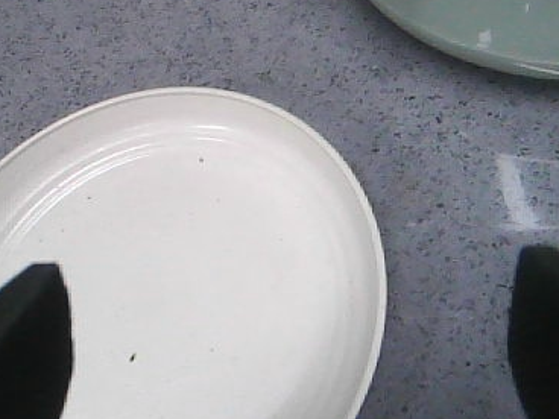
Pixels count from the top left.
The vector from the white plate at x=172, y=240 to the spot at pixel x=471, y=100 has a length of 15.1 centimeters.
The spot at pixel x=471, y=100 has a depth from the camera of 34.7 centimeters.
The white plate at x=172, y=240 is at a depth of 33.3 centimeters.
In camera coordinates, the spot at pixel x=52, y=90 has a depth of 39.9 centimeters.
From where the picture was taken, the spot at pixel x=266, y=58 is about 38.2 centimeters away.
